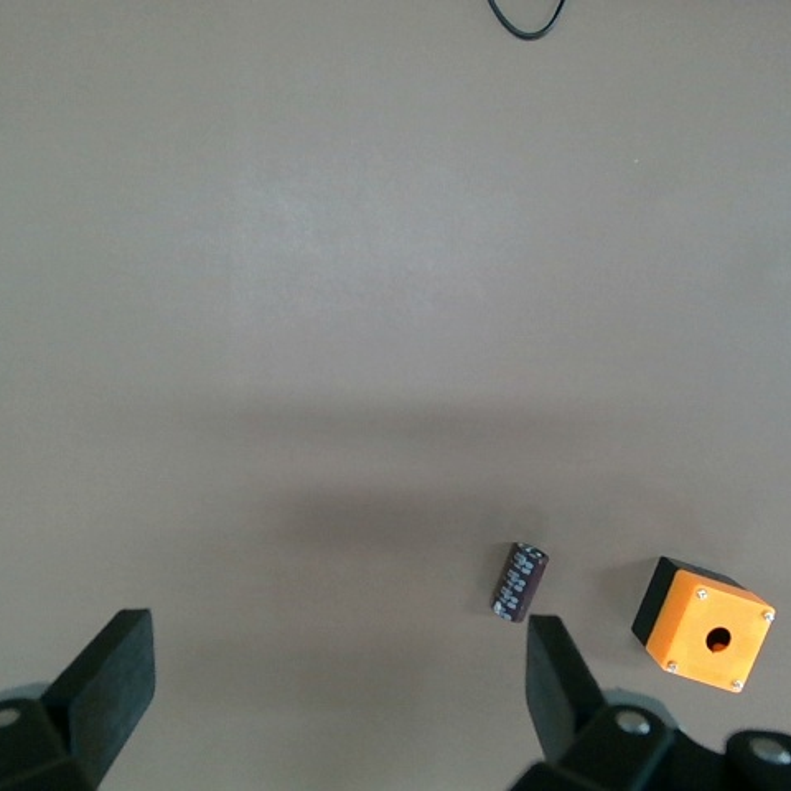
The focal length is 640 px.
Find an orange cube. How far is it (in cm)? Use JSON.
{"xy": [704, 623], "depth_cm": 50.7}
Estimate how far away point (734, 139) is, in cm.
51.6
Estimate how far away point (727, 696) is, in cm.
58.6
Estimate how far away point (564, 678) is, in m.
0.119
